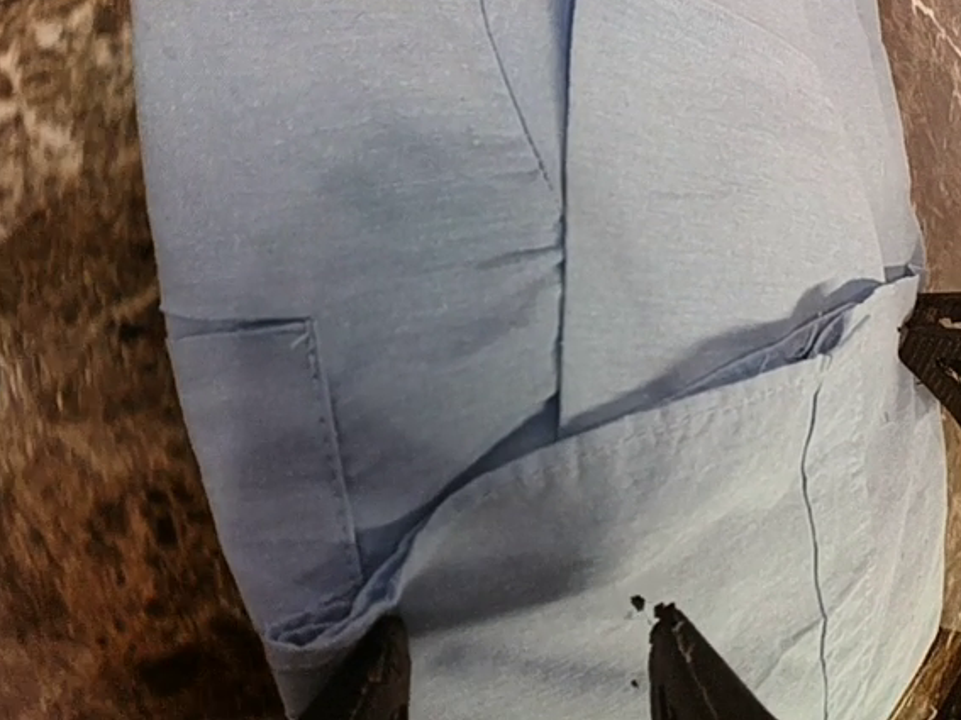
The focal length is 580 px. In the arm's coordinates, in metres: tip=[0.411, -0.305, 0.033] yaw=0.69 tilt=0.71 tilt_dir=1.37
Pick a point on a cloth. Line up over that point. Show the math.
Cloth: pixel (534, 227)
Where the gripper would land: (506, 623)
Error right in the picture ≈ 0.008 m
Error up in the picture ≈ 0.073 m
Picture right, in the arm's axes = (cos(yaw), sin(yaw)) = (cos(0.69), sin(0.69)) = (0.771, 0.637)
Picture up, in the arm's axes = (-sin(yaw), cos(yaw)) = (-0.637, 0.771)
Move = error right · picture right + error up · picture up = 0.008 · (0.771, 0.637) + 0.073 · (-0.637, 0.771) = (-0.040, 0.061) m
New position = tip + move = (0.411, -0.305) + (-0.040, 0.061) = (0.371, -0.244) m
Length of the move = √((-0.040)² + 0.061²) = 0.073 m
Lined up already (within 0.02 m)? 0.073 ≥ 0.02, so no
